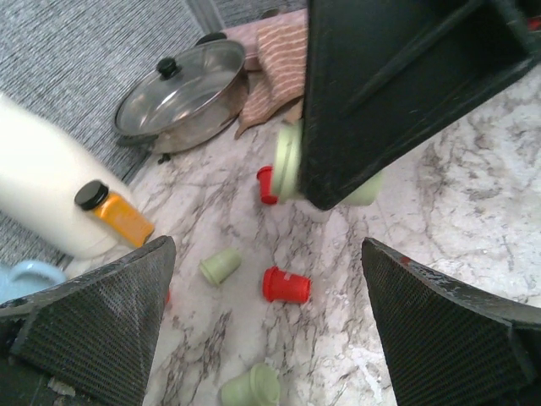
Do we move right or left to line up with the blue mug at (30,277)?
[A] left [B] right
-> A
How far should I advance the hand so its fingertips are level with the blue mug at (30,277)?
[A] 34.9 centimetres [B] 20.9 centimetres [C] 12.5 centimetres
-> C
